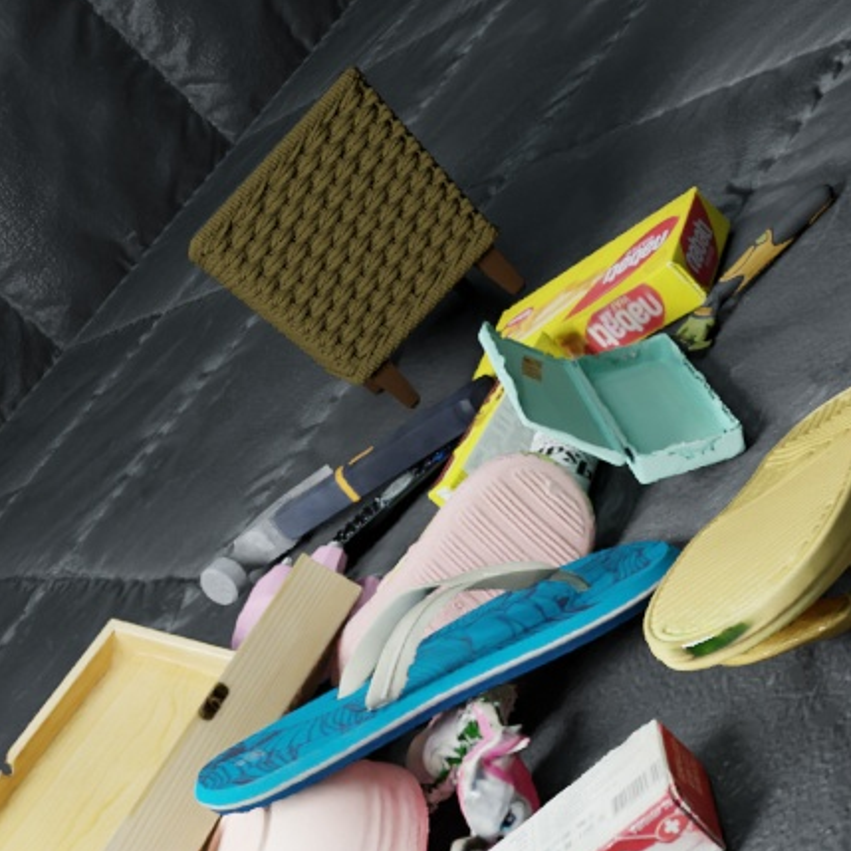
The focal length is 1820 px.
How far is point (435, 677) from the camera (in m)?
0.953
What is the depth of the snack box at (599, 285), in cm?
130.2
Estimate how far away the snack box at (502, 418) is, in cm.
122.2
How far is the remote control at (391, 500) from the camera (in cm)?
137.8
